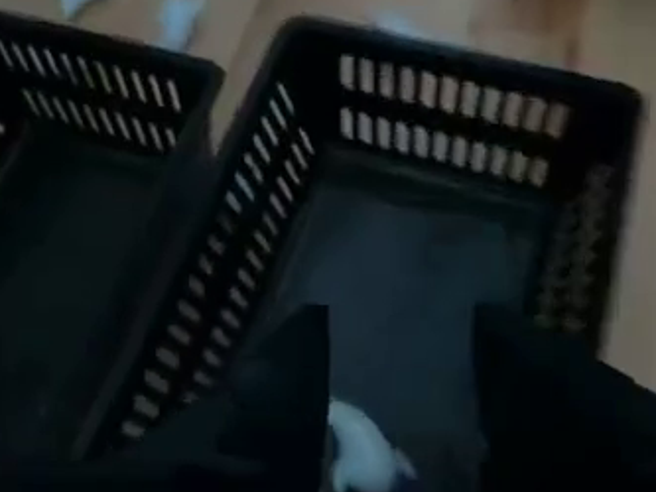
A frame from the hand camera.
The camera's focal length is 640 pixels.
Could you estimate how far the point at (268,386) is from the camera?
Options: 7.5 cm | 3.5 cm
7.5 cm
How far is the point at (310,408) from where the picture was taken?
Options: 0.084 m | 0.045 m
0.084 m
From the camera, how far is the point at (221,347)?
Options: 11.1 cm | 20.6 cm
20.6 cm
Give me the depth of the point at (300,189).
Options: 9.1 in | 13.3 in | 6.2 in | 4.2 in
9.1 in
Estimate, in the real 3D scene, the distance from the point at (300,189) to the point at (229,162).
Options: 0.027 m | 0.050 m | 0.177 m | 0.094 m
0.050 m
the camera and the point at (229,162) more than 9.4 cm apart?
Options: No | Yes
Yes
